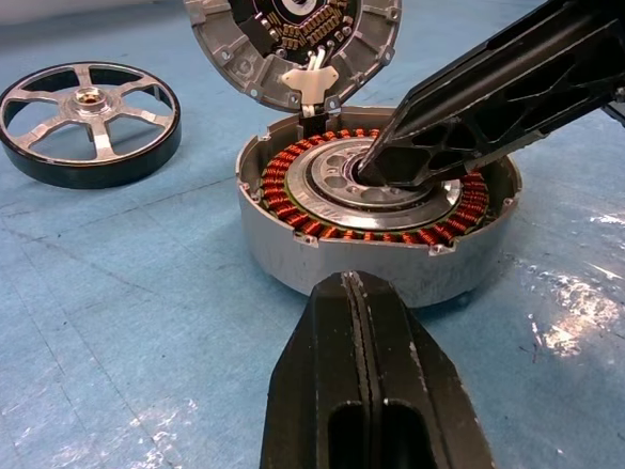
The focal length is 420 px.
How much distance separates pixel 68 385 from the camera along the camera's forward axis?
11.7 cm

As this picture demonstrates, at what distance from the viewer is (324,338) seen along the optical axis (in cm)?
7.2

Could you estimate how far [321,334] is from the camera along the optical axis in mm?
73

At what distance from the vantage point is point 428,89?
0.123 m

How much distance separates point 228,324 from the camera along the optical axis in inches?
5.21

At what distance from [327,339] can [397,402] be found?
0.053ft

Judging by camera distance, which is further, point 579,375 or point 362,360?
point 579,375

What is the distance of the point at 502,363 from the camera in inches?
4.68

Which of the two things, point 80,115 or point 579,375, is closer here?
point 579,375

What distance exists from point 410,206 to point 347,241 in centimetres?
3.3

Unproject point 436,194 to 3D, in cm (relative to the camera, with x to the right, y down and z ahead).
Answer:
(3.9, -1.2, 13.2)

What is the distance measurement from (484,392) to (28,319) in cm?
14.0

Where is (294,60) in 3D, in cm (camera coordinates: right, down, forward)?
(-0.7, -7.0, 16.9)

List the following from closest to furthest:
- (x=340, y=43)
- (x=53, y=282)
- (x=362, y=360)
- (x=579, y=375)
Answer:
(x=362, y=360)
(x=579, y=375)
(x=53, y=282)
(x=340, y=43)

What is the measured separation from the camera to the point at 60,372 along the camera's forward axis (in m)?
0.120

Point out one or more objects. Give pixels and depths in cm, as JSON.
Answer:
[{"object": "motor housing", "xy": [375, 251], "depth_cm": 10.9}]

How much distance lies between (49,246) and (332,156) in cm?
11.5

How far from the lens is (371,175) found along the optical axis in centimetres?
13.6
